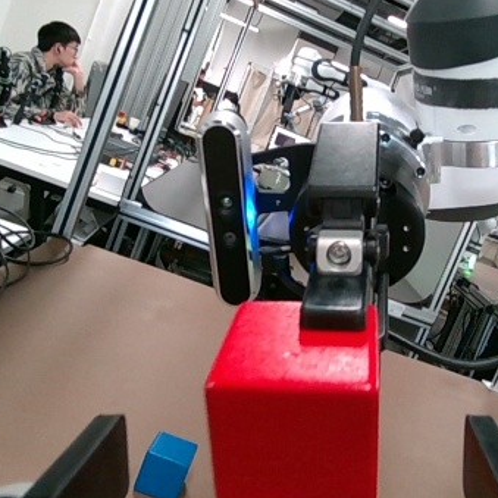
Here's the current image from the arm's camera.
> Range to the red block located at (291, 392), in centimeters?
I'd say 16.0 centimeters.
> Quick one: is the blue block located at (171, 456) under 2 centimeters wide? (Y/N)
N
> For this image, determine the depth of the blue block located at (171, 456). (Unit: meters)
Depth: 0.641 meters.
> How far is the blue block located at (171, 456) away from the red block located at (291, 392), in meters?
Around 0.558 meters.
